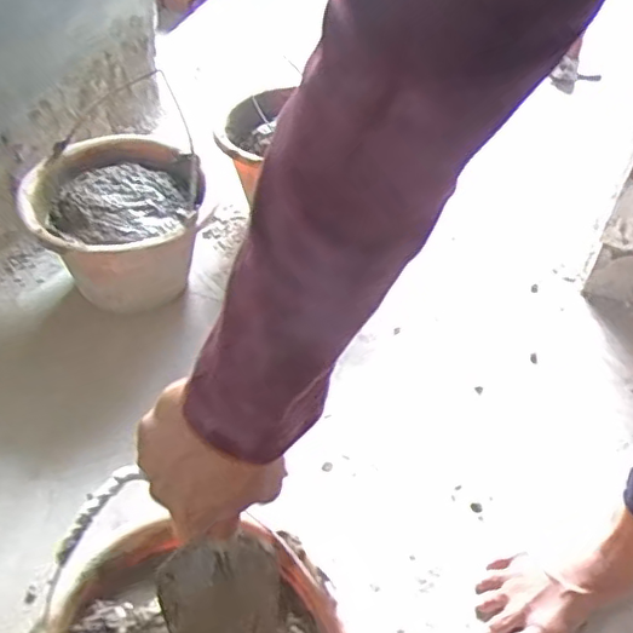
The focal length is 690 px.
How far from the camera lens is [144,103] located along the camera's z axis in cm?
124.7

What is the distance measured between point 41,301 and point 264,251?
720 millimetres

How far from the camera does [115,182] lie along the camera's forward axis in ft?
3.002

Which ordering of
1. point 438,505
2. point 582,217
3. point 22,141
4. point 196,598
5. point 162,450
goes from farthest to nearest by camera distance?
point 582,217, point 22,141, point 438,505, point 196,598, point 162,450

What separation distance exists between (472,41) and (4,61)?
2.599 ft

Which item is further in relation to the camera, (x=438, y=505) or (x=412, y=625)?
(x=438, y=505)

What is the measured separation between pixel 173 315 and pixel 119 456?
0.226m

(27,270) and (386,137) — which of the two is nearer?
(386,137)

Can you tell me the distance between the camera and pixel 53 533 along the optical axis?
734 millimetres

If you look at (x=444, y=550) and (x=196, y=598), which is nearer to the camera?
(x=196, y=598)

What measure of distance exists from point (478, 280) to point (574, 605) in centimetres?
47.0

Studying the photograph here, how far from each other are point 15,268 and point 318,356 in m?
0.745

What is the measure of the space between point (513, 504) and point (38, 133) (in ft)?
2.559

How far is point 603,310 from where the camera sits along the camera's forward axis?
1013 mm

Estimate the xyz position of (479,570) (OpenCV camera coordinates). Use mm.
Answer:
(175, 272, 735)

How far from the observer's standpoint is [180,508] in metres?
0.419

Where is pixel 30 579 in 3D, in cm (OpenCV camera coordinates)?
(-29.0, 26.7, 69.6)

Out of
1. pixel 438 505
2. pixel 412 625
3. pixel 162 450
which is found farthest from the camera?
pixel 438 505

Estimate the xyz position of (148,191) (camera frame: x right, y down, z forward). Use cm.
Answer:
(-22.3, -16.6, 91.8)

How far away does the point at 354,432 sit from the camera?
2.724 ft

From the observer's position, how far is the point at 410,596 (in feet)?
2.358

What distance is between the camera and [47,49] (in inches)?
36.46

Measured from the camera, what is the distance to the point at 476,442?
2.818ft
